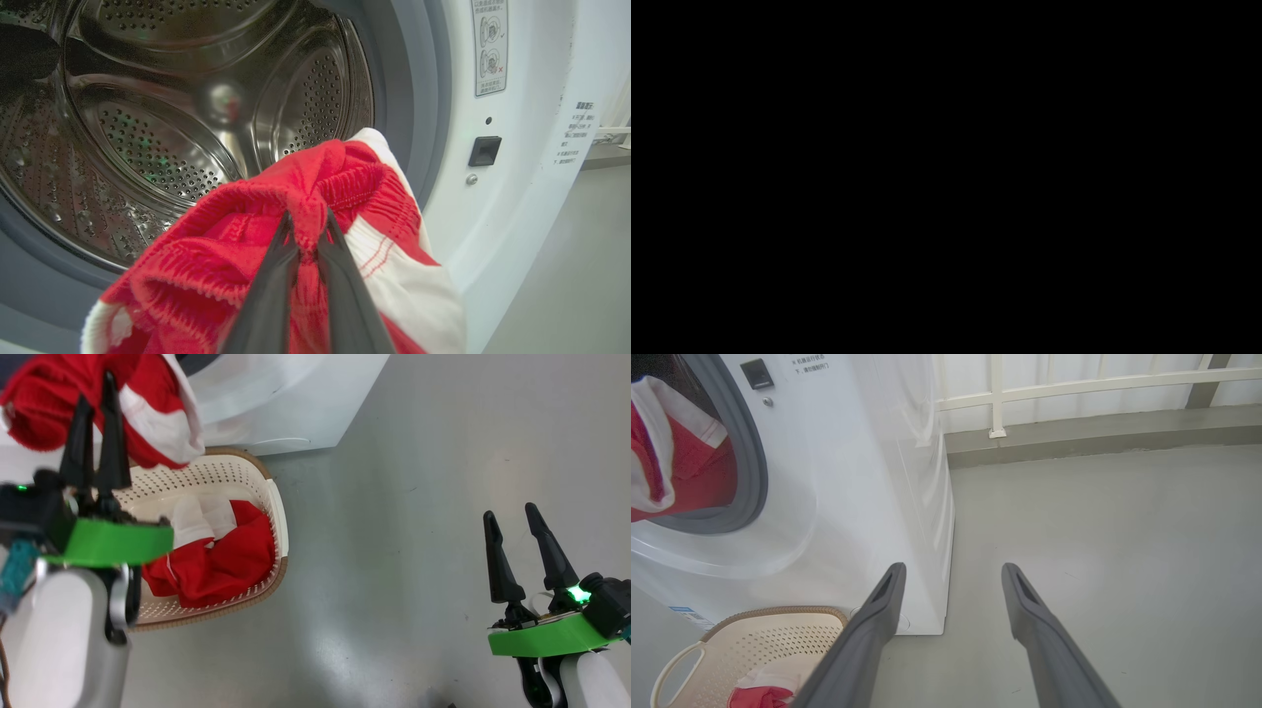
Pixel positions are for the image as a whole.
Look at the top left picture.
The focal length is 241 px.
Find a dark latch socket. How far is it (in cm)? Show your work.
Pixel: (484, 150)
Edge pixels: (481, 166), (489, 136)
Apparent size = sqrt((489 - 481)^2 + (166 - 136)^2) = 31 px
Actual size ≈ 2.3 cm
Distance from the camera = focal length * actual size / apparent size = 241 * 2.3 / 31 = 17.9 cm
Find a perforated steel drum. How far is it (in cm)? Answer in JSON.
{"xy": [147, 123], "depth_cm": 43.8}
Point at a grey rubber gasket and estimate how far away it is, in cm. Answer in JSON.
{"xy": [410, 98], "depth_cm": 14.4}
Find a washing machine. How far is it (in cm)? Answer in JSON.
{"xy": [517, 197], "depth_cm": 18.5}
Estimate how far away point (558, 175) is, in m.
0.18
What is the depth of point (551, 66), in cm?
14.4
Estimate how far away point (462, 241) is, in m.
0.21
